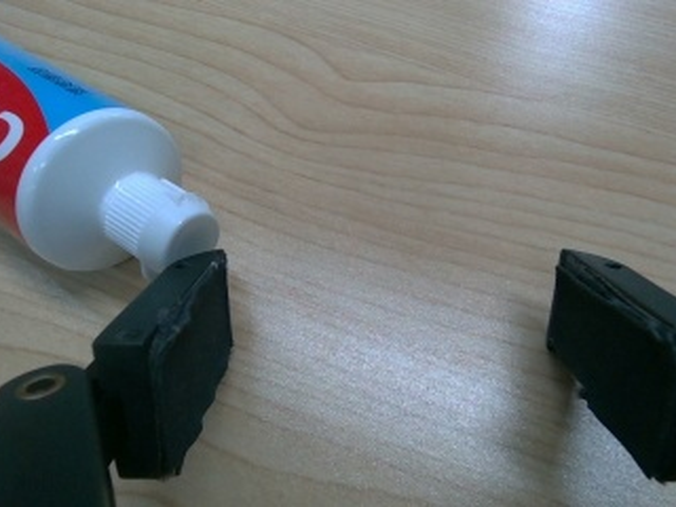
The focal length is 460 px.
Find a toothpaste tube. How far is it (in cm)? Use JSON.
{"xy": [62, 161], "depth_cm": 8.7}
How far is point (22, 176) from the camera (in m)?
0.086
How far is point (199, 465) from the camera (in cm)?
9.5
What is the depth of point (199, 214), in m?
0.095
